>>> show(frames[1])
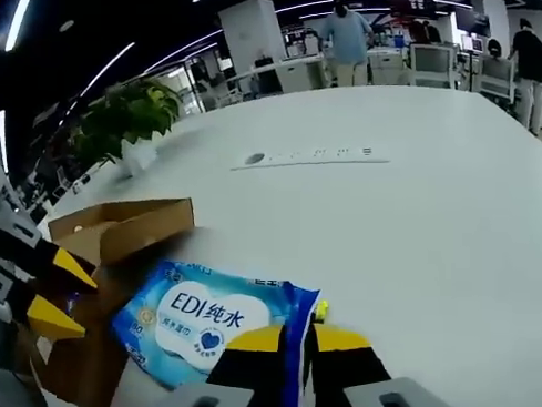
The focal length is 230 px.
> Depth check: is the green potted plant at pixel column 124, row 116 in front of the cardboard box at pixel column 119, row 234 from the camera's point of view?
no
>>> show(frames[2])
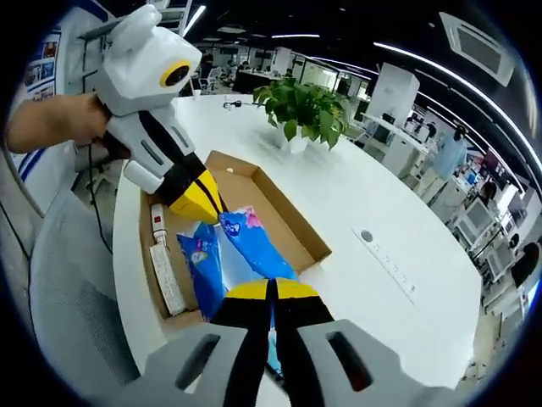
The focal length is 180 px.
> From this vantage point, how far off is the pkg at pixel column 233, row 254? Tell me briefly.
0.140 meters or so.
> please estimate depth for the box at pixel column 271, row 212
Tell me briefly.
The camera is 0.400 meters from the box at pixel column 271, row 212.
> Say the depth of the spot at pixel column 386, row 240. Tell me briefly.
Maybe 0.437 meters.
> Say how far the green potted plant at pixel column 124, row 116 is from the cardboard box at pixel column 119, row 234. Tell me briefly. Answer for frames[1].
Best guess: 0.509 meters.
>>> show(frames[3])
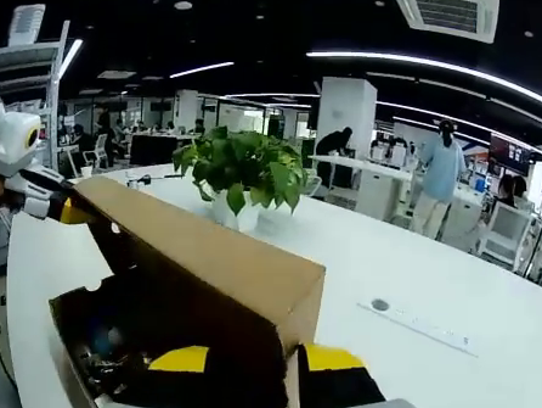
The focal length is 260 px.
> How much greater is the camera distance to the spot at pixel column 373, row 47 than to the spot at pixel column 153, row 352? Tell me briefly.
The spot at pixel column 373, row 47 sits 3.028 meters further back.
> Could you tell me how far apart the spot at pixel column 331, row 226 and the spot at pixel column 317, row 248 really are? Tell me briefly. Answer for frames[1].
It comes to 0.035 meters.
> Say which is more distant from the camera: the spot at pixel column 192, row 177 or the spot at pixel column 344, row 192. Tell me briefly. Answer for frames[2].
I think the spot at pixel column 344, row 192.
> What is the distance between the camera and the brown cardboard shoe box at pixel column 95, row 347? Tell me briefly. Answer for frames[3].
Maybe 0.227 meters.
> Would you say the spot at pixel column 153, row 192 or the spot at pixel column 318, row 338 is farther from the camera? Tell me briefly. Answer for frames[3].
The spot at pixel column 153, row 192, I'd say.
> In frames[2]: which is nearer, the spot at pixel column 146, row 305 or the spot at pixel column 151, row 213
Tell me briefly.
the spot at pixel column 146, row 305
